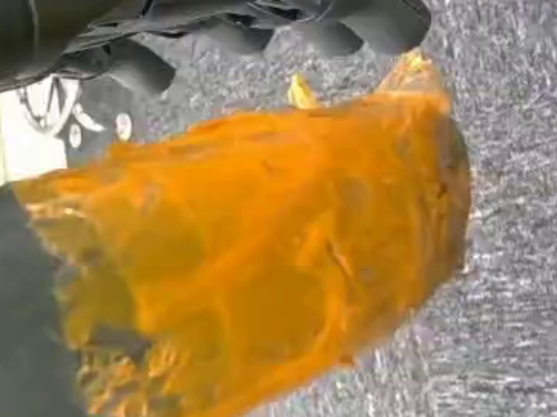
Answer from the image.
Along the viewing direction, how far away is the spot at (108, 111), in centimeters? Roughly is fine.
roughly 114 centimeters
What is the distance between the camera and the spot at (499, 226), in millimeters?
roughly 641 millimeters
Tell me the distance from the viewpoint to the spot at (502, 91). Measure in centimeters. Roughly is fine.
roughly 64 centimeters
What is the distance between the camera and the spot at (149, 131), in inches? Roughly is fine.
roughly 42 inches
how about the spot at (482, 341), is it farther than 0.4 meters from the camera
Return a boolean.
true
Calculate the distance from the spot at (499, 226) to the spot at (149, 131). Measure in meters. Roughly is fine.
roughly 0.60 meters
